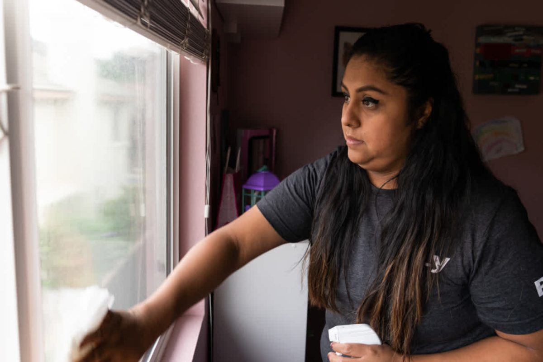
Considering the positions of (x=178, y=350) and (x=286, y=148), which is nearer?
(x=178, y=350)

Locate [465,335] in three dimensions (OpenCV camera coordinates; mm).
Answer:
(467, 373, 1009)

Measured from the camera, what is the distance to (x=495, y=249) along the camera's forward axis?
0.88 metres

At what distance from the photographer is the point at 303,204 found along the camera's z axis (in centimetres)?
110

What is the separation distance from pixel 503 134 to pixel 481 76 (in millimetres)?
419

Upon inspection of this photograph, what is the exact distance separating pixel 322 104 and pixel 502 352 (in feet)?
6.52

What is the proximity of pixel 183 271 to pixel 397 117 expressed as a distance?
57 centimetres

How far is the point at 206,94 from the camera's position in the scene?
5.32 ft

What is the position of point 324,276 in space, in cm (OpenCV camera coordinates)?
(14, 25, 109)

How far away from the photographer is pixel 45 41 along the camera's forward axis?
0.68 m

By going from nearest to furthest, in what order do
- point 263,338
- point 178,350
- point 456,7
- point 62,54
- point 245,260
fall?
point 62,54 < point 245,260 < point 178,350 < point 263,338 < point 456,7

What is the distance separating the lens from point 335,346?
912 mm

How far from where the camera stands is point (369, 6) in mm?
2592

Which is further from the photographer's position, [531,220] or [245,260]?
[531,220]

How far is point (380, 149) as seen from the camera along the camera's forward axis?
0.97 metres

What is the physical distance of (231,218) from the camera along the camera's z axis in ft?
6.38

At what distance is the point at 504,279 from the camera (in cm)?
88

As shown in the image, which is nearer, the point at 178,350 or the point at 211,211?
the point at 178,350

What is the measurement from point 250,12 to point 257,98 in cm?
78

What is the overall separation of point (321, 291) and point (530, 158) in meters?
2.34

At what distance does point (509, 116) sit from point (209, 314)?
2267 mm

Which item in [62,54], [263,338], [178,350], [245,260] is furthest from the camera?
[263,338]

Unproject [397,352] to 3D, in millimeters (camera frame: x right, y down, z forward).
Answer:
(296, 401, 980)
